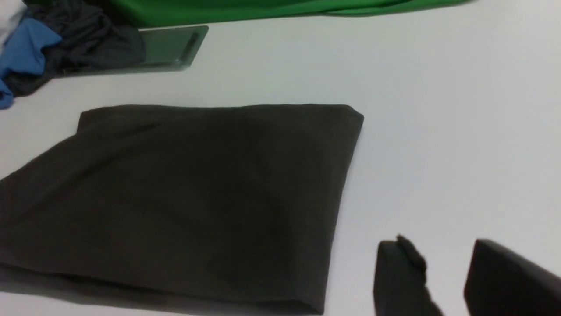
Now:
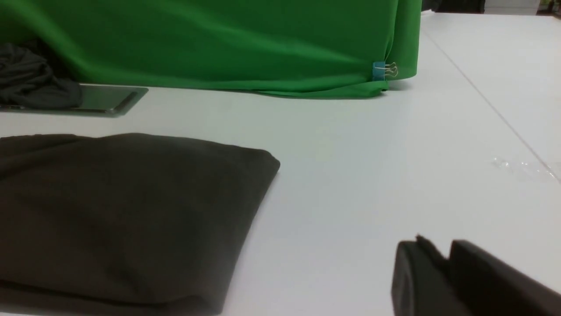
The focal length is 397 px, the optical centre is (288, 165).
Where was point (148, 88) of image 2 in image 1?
[208, 26]
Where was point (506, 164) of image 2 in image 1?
out of view
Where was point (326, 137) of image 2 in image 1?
[414, 70]
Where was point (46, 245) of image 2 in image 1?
[146, 244]
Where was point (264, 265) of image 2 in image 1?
[360, 251]
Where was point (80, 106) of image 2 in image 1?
[146, 60]
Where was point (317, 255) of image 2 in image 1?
[417, 236]
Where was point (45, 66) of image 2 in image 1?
[103, 17]
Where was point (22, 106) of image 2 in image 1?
[90, 67]
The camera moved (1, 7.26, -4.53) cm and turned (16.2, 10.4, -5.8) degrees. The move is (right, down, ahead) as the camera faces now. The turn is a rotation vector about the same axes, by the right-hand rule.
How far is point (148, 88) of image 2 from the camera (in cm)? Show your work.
In image 1: (208, 26)
Lens distortion: small
Corrected for the turn = (208, 26) rotated by (-16.2, -10.4, 5.8) degrees = (145, 129)
Shift in y = 129 - 88 = 41 px
Pixels from centre = 129 - 165 = -36 px
Depth = (focal length × move down - pixels from centre × move ahead) / shift = (397 × 7.26 - (-36) × (-4.53)) / 41 = (2882.22 - 163.08) / 41 = 2719.14 / 41 = 66.3 cm
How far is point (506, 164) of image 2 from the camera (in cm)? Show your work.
In image 1: out of view, so can't triangulate
Depth ≈ 46.1 cm
